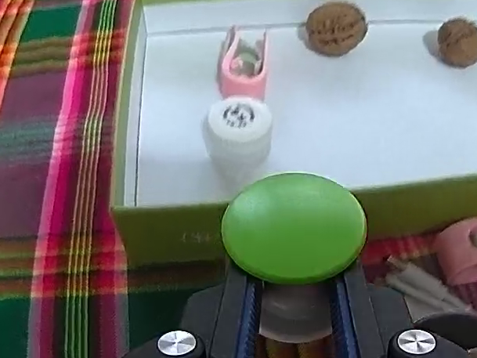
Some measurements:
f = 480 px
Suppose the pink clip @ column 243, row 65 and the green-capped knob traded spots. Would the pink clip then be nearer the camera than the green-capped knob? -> yes
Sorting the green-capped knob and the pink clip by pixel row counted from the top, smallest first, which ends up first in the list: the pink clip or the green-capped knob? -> the pink clip
